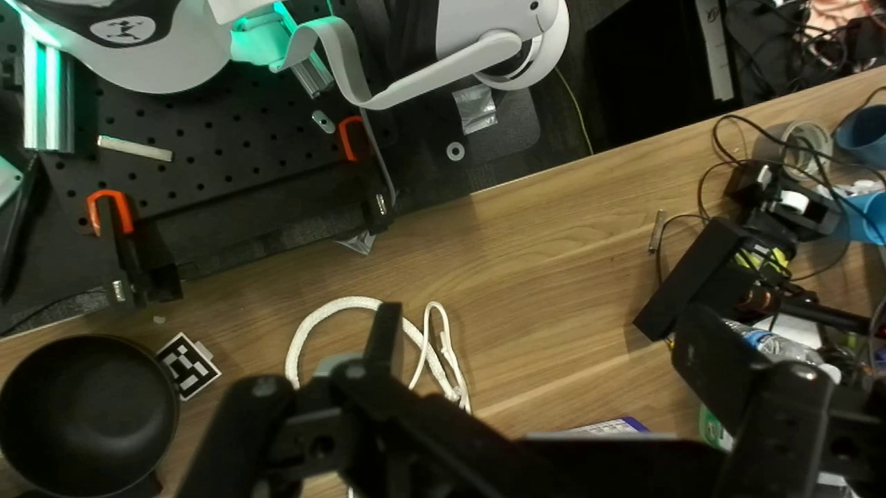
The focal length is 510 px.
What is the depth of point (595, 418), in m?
0.73
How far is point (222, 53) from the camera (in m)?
0.42
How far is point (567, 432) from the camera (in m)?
0.72
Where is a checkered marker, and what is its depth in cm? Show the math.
Location: (183, 355)
Opposite edges: (169, 341), (204, 387)
Span in the image = sqrt((204 - 169)^2 + (387 - 341)^2) = 58 px
Actual span ≈ 6.7 cm
Depth = focal length * actual span / span in the image = 510 * 6.7 / 58 = 58.9 cm
